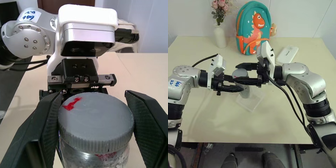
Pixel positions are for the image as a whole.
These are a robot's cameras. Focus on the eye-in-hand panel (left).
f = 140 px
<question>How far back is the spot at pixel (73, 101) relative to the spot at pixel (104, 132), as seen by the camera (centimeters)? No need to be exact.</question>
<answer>2 centimeters</answer>
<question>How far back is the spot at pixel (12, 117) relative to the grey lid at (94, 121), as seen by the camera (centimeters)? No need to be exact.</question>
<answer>25 centimeters</answer>
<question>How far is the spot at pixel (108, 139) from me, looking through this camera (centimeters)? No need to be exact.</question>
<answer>7 centimeters</answer>
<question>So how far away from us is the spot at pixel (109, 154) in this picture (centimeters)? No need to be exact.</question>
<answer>7 centimeters</answer>
